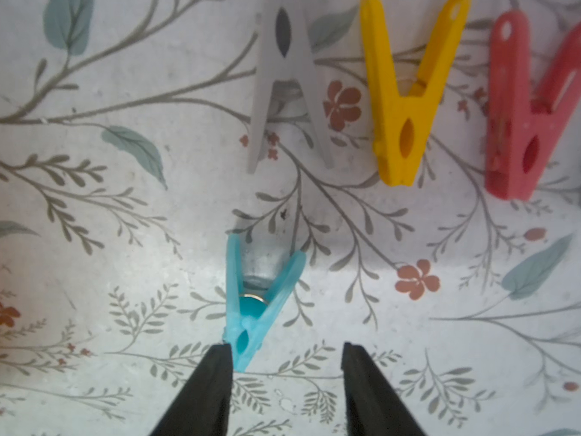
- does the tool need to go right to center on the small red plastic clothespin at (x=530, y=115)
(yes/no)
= Yes.
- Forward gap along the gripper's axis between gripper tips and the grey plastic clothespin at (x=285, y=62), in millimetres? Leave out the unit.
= 31
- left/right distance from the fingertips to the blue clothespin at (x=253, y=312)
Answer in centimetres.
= left by 1.3
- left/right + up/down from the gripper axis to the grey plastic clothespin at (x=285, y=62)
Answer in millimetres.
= left by 1 and up by 84
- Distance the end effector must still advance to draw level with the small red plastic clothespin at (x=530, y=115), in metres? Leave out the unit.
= 0.031
